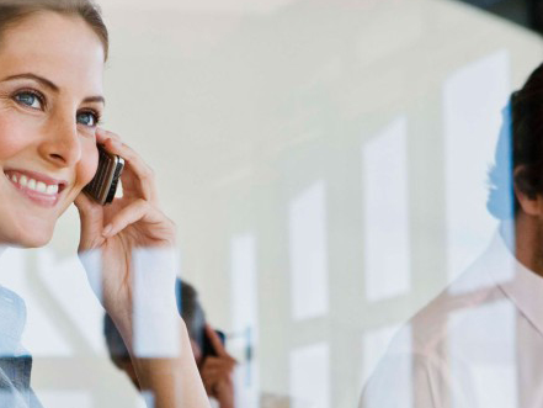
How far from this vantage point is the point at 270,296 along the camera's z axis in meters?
1.53

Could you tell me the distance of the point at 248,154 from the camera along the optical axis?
5.11 ft

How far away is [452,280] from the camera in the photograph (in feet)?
5.49

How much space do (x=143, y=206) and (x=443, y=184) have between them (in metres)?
0.42

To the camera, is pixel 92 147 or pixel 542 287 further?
pixel 542 287

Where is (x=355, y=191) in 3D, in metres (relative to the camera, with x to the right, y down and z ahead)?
(0.11, -0.02, 1.61)

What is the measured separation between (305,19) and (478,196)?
1.07ft

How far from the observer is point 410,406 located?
163 centimetres

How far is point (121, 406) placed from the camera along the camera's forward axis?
4.80ft

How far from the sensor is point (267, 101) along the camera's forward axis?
1580mm

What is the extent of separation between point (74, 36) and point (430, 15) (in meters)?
0.49

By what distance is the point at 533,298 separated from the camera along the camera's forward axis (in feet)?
5.70

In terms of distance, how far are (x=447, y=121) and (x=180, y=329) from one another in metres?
0.46

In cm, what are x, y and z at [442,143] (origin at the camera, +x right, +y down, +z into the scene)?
(22, -8, 167)

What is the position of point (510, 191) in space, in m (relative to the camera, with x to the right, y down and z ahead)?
(0.32, -0.02, 1.71)

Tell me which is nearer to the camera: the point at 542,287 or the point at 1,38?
the point at 1,38

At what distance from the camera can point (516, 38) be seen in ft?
5.67

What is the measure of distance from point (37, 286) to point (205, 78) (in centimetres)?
34

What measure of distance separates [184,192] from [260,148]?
0.38ft

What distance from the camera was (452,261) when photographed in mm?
1668
